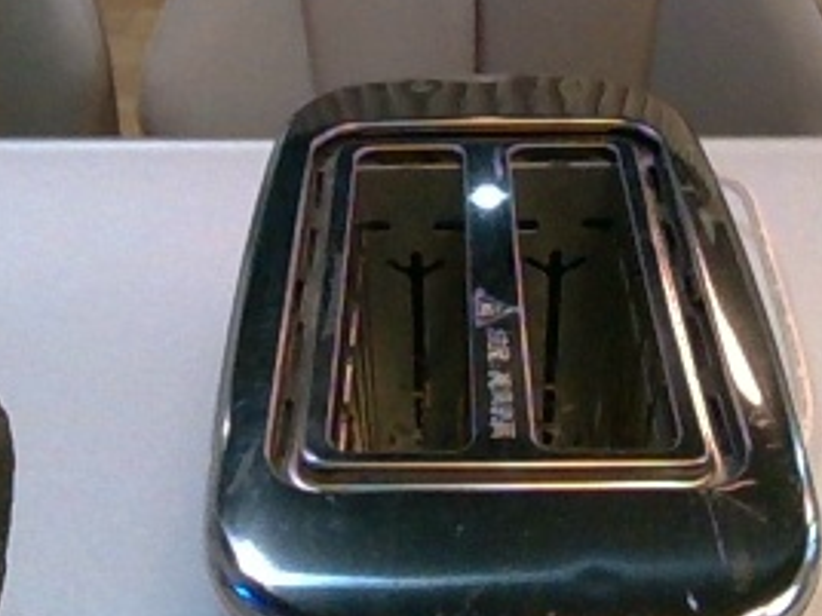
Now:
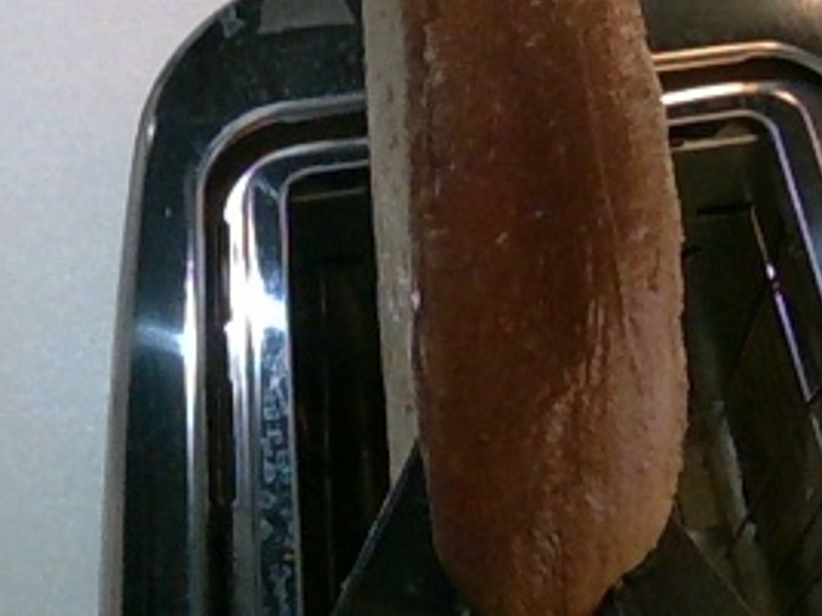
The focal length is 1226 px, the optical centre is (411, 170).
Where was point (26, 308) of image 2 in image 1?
[131, 386]
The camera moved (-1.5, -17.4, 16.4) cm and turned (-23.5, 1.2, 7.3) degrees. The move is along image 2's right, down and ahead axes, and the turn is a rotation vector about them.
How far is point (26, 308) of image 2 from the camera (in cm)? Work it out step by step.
Match in image 1: (131, 386)
Lens distortion: small
Without the rotation = (131, 386) rotated by (23.5, -1.2, -7.3) degrees = (99, -87)
Shift in y = -87 - 308 = -395 px
Pixels from centre = -87 - 170 = -257 px
Depth = (focal length × move down - pixels from centre × move ahead) / shift = (1226 × (-17.4) - (-257) × 16.4) / (-395) = (-21332.4 - (-4214.8)) / (-395) = -17117.6 / (-395) = 43.3 cm
